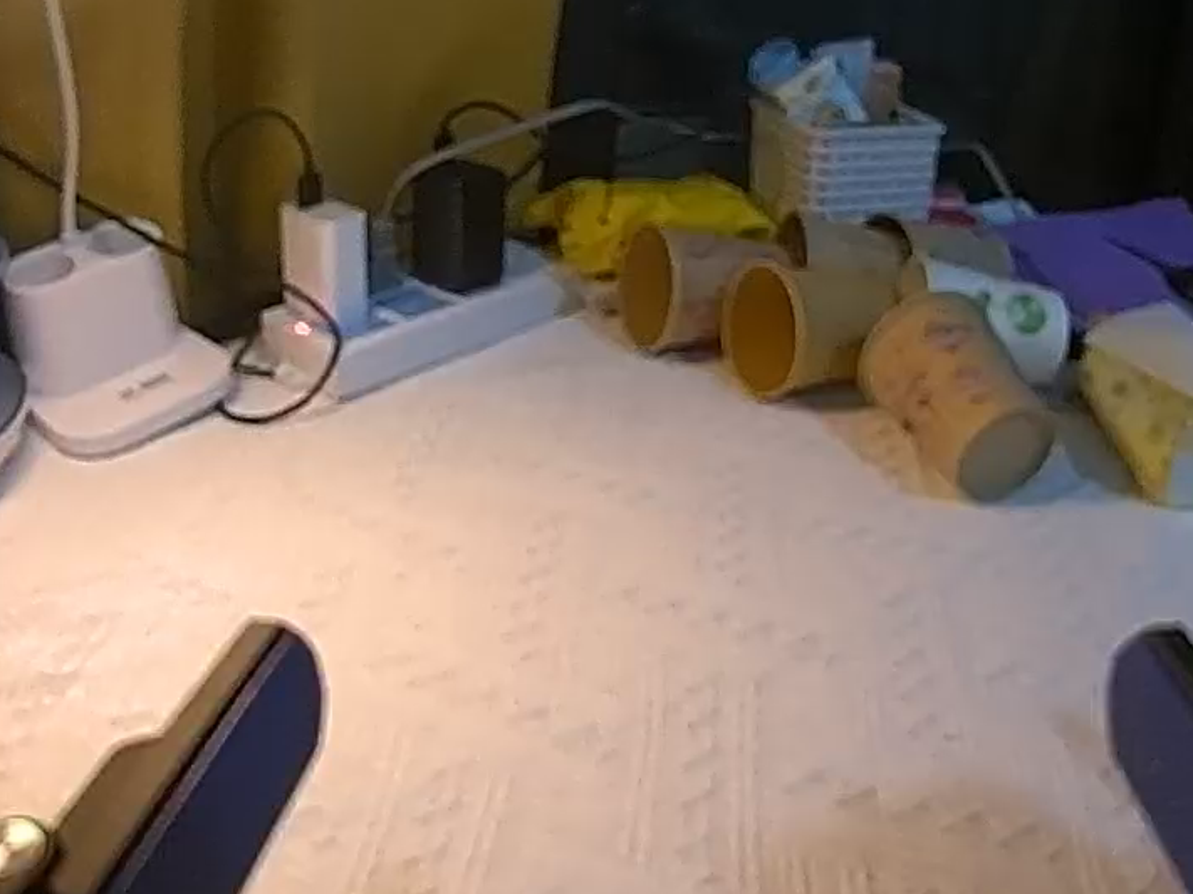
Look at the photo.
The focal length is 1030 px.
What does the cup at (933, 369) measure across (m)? Probably around 0.060 meters.
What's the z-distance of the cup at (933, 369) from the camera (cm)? The depth is 47.7 centimeters.
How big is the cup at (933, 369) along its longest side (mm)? It's 107 millimeters long.
